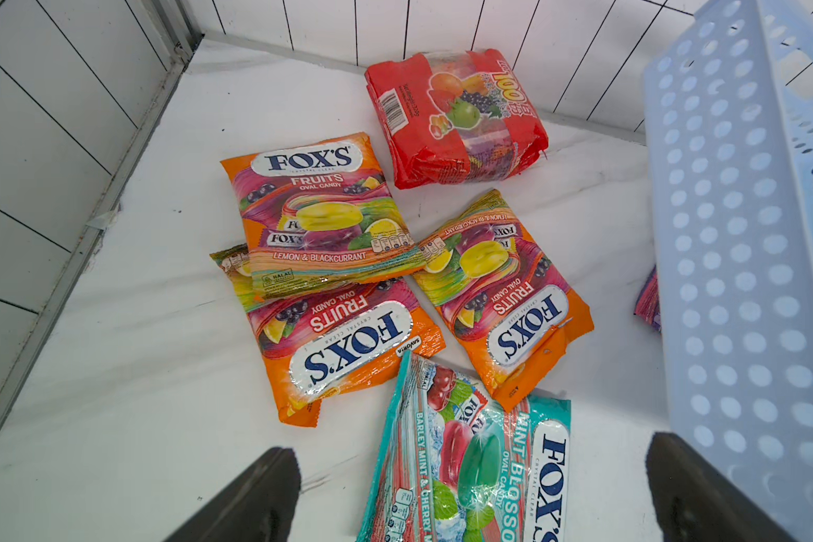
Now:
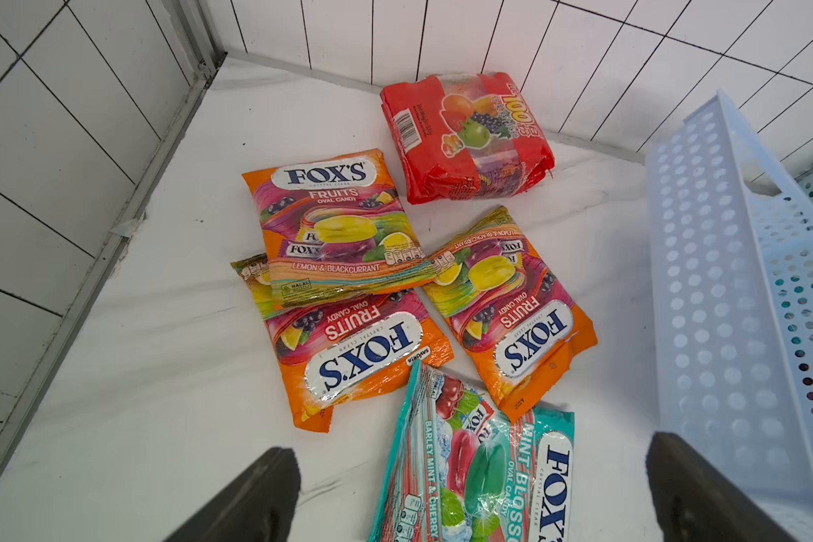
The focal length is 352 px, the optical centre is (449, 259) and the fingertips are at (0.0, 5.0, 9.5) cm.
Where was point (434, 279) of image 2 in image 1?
[424, 266]
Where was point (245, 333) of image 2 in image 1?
[227, 326]
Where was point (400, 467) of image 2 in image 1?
[391, 460]
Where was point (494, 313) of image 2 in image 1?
[487, 301]
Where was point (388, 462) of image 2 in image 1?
[378, 456]
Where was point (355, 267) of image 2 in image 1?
[340, 256]
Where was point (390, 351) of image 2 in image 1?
[379, 342]
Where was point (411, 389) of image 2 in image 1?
[401, 380]
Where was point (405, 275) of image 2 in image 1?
[393, 263]
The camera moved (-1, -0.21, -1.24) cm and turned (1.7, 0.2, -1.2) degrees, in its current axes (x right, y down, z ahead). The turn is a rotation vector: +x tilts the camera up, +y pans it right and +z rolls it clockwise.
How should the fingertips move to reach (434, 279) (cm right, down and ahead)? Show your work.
In image 1: (424, 266)
Lens distortion: small
With the camera's turn undone = (424, 266) rotated by (-1.7, -0.2, 1.2) degrees = (422, 276)
Shift in x = 422 − 434 = -12 px
Pixels from centre = 422 − 449 = -27 px
Depth = (focal length × move right − pixels from centre × move ahead) ÷ shift = (352 × (-1) − (-27) × (-1.24)) ÷ (-12) = (-352 − 33.48) ÷ (-12) = -385.48 ÷ (-12) = 32.1 cm
Right of the camera = (x − centre x) × depth ÷ focal length = (434 − 449) × 32.1 ÷ 352 = -1.4 cm
Down from the camera = (y − centre y) × depth ÷ focal length = (279 − 259) × 32.1 ÷ 352 = 1.8 cm
Offset = (right, down, depth) − fingertips = (-1.4, 1.8, 32.1) − (0.0, 5.0, 9.5) = (-1.4, -3.2, 22.6) cm
Between the fingers? no
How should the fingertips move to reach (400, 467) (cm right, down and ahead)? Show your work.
In image 1: (391, 460)
Lens distortion: small
With the camera's turn undone = (391, 460) rotated by (-1.7, -0.2, 1.2) degrees = (384, 473)
Shift in x = 384 − 400 = -16 px
Pixels from centre = 384 − 449 = -65 px
Depth = (focal length × move right − pixels from centre × move ahead) ÷ shift = (352 × (-1) − (-65) × (-1.24)) ÷ (-16) = (-352 − 80.6) ÷ (-16) = -432.6 ÷ (-16) = 27.0 cm
Right of the camera ≈ -3.7 cm
Down from the camera ≈ 14.9 cm
Offset = (right, down, depth) − fingertips = (-3.7, 14.9, 27.0) − (0.0, 5.0, 9.5) = (-3.7, 9.9, 17.5) cm
Between the fingers? no
